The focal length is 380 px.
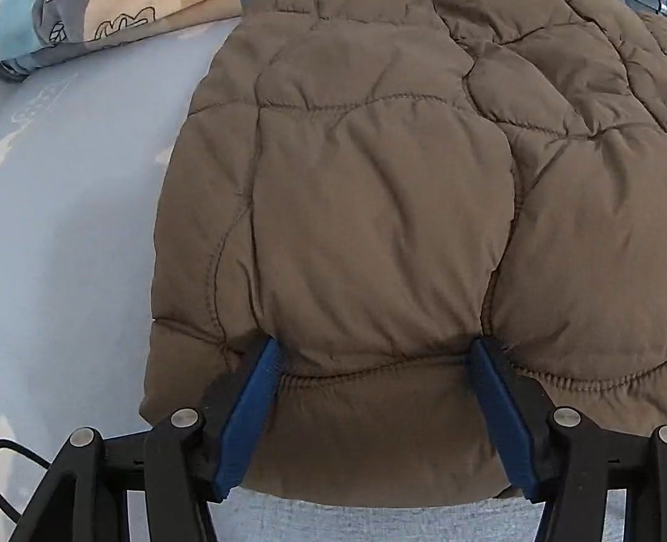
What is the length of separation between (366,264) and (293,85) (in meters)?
0.089

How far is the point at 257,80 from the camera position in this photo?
0.514ft

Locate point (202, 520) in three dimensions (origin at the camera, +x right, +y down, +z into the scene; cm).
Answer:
(-2.4, 4.3, 5.2)

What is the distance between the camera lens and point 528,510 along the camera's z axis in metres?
0.117

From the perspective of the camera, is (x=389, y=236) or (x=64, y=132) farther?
(x=64, y=132)

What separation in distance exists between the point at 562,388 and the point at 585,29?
0.654 feet

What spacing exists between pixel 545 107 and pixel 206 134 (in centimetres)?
14.2

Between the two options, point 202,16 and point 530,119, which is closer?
point 530,119

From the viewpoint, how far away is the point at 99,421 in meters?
0.158

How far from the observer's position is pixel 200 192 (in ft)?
0.448

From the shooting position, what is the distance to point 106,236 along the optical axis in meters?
0.225

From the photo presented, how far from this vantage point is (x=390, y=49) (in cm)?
15.2

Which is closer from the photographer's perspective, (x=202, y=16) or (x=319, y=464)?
(x=319, y=464)

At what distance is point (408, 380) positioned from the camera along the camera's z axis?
0.112 metres

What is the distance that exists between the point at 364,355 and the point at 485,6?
210mm

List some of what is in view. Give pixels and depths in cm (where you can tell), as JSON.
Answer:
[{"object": "brown quilted puffer jacket", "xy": [441, 180], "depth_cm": 11.5}, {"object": "light blue bed sheet", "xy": [25, 266]}]

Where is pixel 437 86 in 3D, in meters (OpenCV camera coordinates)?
(0.041, -0.075, 0.136)

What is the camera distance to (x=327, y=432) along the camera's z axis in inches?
4.42
